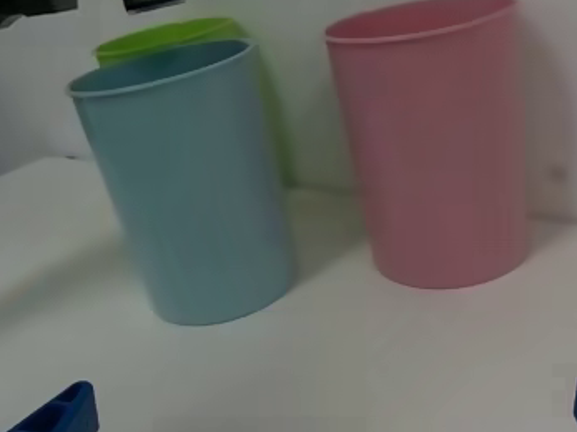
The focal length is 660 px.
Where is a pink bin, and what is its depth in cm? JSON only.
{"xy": [431, 117], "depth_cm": 46.6}
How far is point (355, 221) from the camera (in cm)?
70.4
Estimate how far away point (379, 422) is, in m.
0.431
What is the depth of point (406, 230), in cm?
53.5
